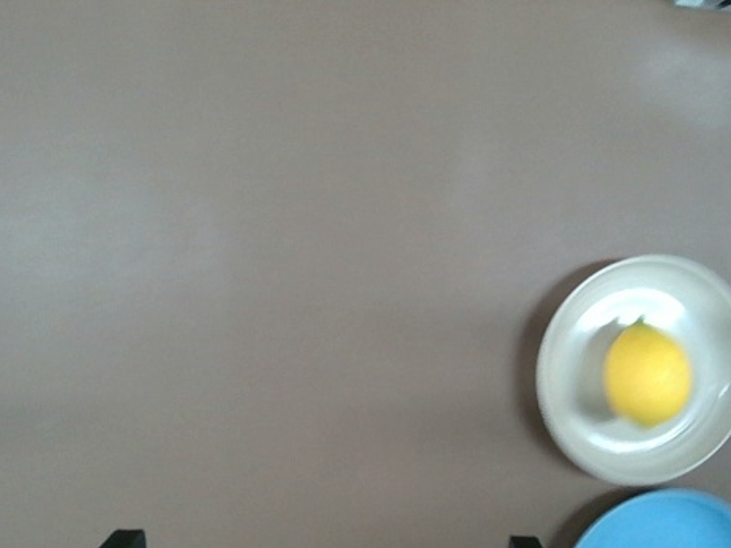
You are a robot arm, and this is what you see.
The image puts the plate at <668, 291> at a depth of 21.2 in.
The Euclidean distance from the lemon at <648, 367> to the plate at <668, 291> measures 3.6 in.
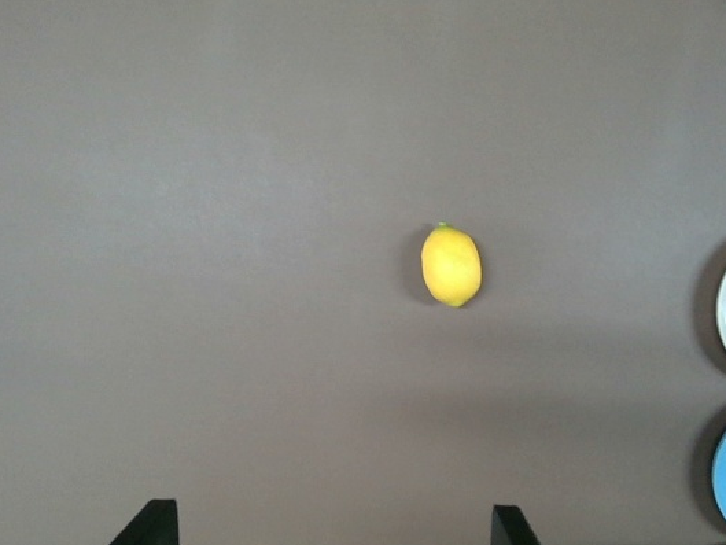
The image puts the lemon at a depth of 22.3 in.
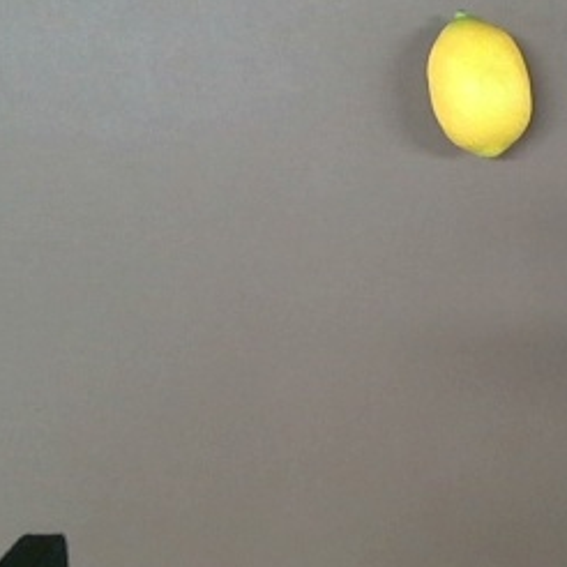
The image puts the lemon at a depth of 21.6 in.
